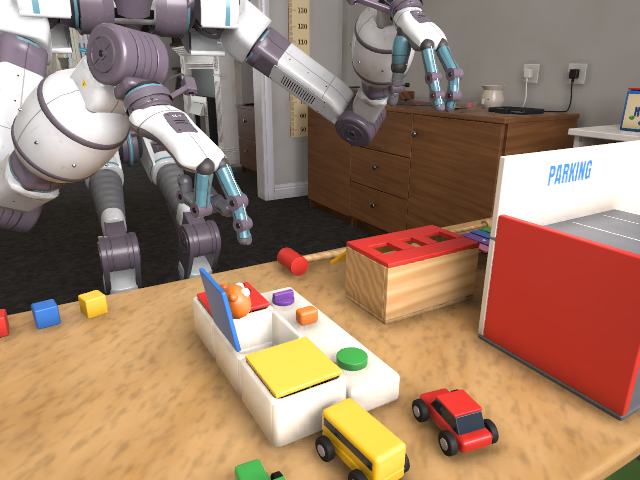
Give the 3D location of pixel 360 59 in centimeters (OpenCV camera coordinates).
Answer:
(9.0, -40.1, 107.5)

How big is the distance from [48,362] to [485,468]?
0.585 meters

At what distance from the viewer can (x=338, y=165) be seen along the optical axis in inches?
116.58

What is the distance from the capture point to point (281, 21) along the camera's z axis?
3.271 meters

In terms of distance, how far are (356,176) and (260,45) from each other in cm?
161.1

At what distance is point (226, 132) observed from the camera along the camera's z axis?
460.0 cm

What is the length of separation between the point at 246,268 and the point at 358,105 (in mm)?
538

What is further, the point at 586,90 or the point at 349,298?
the point at 586,90

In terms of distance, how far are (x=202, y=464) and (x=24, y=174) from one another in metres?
0.565

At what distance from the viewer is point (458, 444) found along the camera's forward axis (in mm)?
508

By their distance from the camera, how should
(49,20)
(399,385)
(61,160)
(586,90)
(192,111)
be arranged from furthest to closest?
(192,111) → (586,90) → (49,20) → (61,160) → (399,385)

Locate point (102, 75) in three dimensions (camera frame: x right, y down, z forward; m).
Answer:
(-0.293, -0.221, 0.651)

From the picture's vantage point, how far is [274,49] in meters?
1.260

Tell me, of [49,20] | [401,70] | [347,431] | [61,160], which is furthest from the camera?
[49,20]

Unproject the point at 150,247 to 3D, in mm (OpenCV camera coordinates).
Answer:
(-922, 41, 2629)

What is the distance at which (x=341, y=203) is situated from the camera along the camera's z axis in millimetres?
3003

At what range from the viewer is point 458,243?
32.81 inches

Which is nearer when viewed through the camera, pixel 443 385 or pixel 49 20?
pixel 443 385

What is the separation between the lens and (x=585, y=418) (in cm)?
57.3

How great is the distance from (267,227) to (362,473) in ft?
8.379

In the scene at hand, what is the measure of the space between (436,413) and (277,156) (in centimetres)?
313.6

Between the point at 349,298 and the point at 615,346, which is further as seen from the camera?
the point at 349,298

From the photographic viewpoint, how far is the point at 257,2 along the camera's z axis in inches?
124.25
